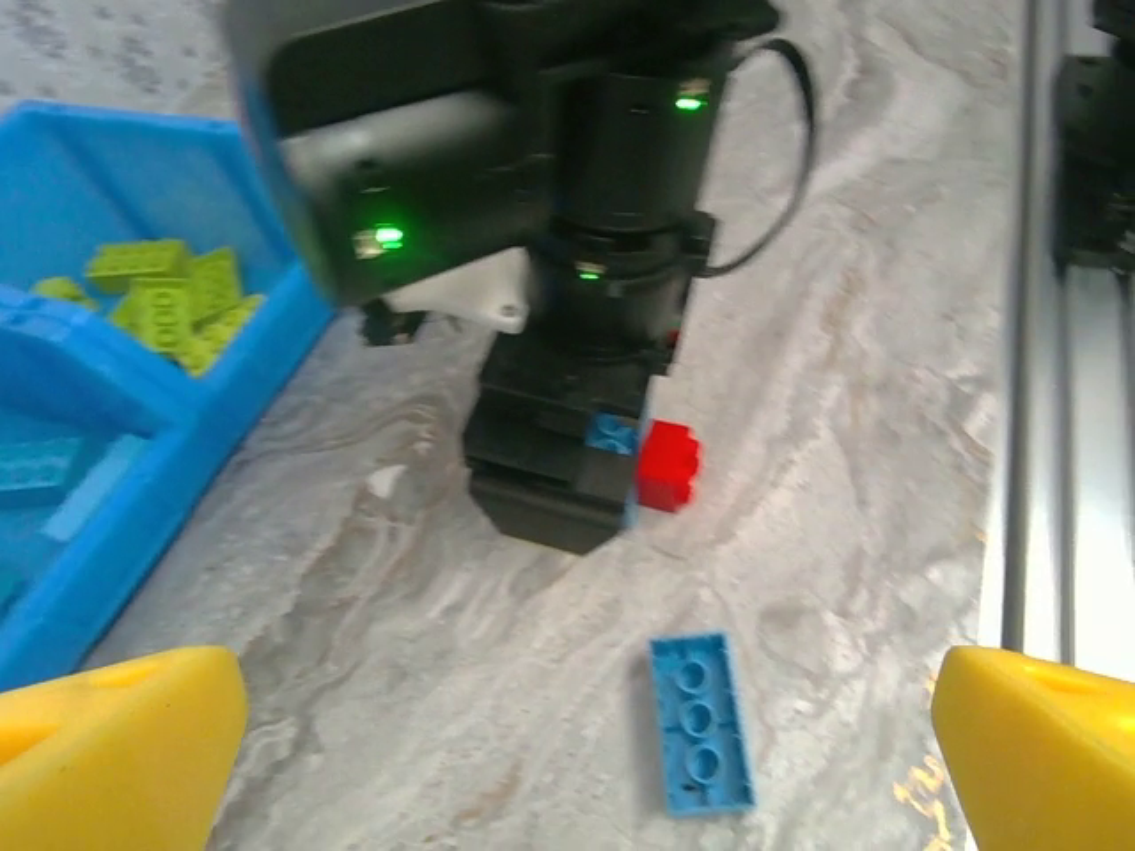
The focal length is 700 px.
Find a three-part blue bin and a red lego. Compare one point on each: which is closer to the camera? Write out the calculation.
Three-part blue bin: at (116, 442), depth ≈ 37.1 cm
Red lego: at (667, 460), depth ≈ 32.1 cm
Depths: 32.1 < 37.1
Closer to the camera: red lego
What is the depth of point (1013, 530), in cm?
30.9
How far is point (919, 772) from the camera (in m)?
0.263
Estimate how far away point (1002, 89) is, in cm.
48.3
